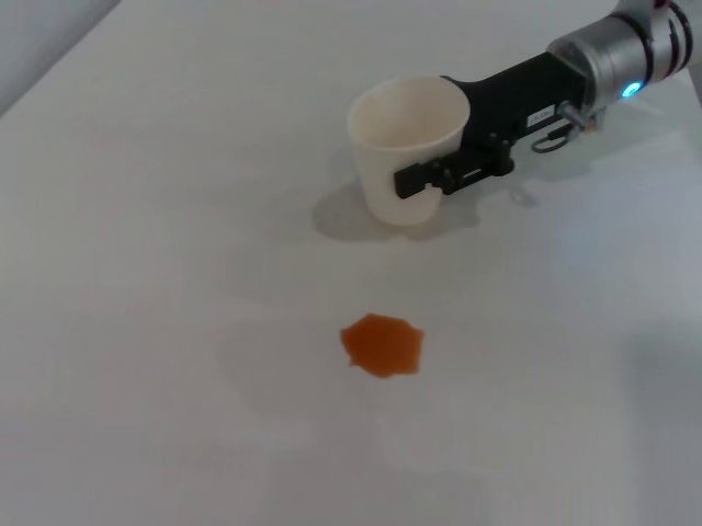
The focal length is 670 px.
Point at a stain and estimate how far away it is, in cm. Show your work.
Location: (381, 345)
Opposite edges: (341, 341), (420, 351)
Apparent size = √((420 − 341)² + (351 − 341)²) = 80 px
True size ≈ 4.7 cm
Distance from the camera = focal length × true size / apparent size = 670 × 4.7 / 80 = 39.4 cm
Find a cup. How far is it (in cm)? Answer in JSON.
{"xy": [407, 149], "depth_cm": 40.7}
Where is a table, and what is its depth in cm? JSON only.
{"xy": [131, 328], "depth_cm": 40.6}
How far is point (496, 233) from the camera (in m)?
0.474
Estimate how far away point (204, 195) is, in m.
0.499
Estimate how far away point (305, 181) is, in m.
0.515
